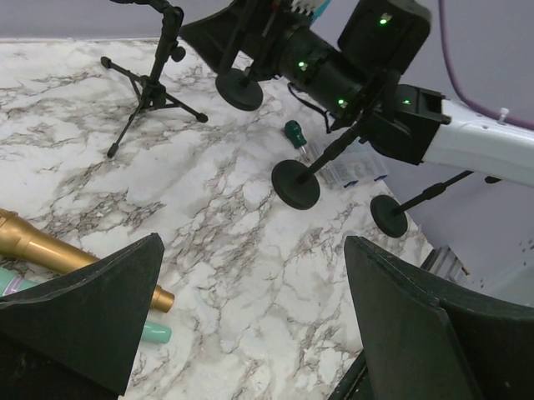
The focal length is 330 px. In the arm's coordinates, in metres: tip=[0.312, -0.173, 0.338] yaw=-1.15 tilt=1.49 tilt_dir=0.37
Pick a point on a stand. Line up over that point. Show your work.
Stand: pixel (153, 97)
Going straight down, the gripper lands at: (128, 356)
Offset right in the image ≈ -0.058 m, after correcting for the viewing angle (in raw pixels, the point is right of the landing spot)
Offset up in the image ≈ 0.353 m
Image right, in the arm's axes = (cos(yaw), sin(yaw)) = (cos(-1.15), sin(-1.15)) = (0.408, -0.913)
Image up, in the arm's axes = (-sin(yaw), cos(yaw)) = (0.913, 0.408)
Move = offset right × image right + offset up × image up = -0.058 × (0.408, -0.913) + 0.353 × (0.913, 0.408) = (0.299, 0.197) m
Goal = tip + move = (0.312, -0.173) + (0.299, 0.197) = (0.611, 0.024) m
Distance to move = √(0.299² + 0.197²) = 0.358 m
Lined up to begin with (within 0.02 m)? 0.358 ≥ 0.02, so no
